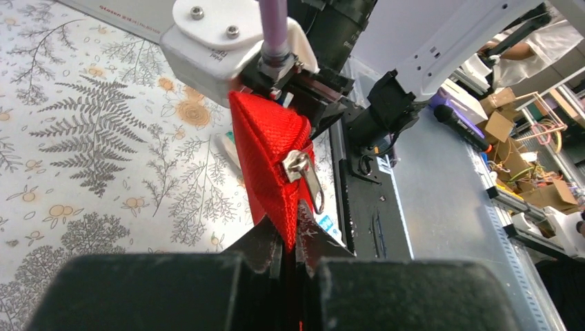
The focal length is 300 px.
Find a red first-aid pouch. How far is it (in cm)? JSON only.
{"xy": [271, 129], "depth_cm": 9.7}
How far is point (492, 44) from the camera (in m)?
1.382
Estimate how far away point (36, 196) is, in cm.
25.9
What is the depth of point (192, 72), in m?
0.130
